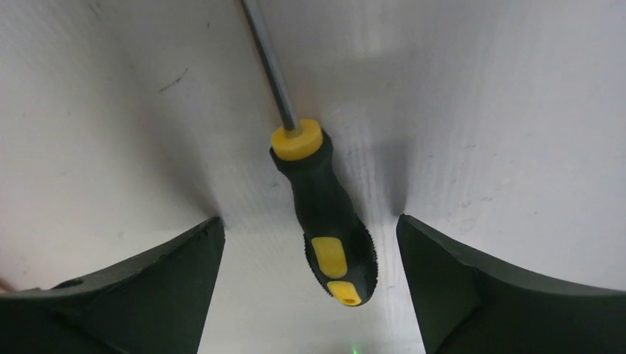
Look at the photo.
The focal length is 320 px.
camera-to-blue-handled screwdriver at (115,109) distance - Blue-handled screwdriver not visible
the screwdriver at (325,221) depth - 12.2 cm
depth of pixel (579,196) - 15.0 cm
